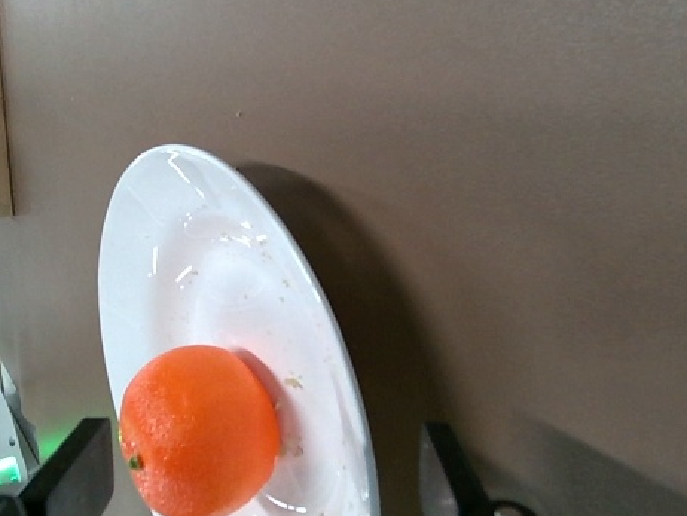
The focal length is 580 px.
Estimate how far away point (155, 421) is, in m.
0.229
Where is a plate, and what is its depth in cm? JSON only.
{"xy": [204, 265], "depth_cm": 28.2}
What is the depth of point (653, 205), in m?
0.134
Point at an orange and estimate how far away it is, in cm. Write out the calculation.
Location: (197, 414)
Edges: (168, 351), (228, 511)
Size in the image = sqrt((228 - 168)^2 + (511 - 351)^2) = 171 px
Real size ≈ 7.1 cm
Depth = focal length * real size / size in the image = 580 * 7.1 / 171 = 24.1 cm
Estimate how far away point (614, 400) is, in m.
0.148
